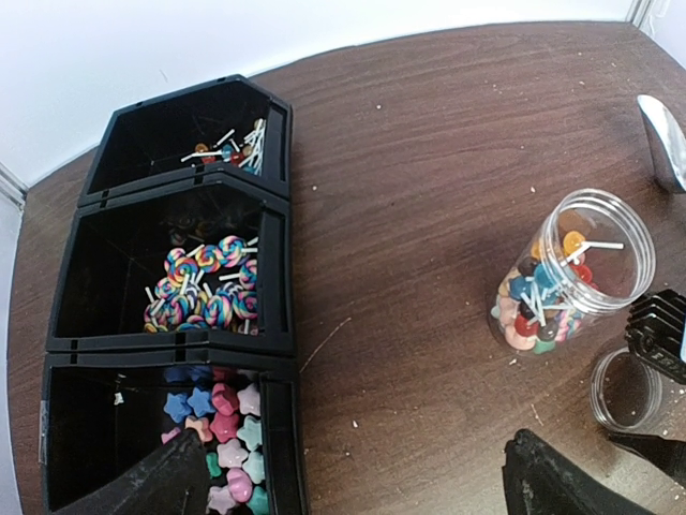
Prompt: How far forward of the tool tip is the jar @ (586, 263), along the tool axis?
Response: Looks like 0.099 meters.

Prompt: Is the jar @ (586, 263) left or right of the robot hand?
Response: Hmm, right.

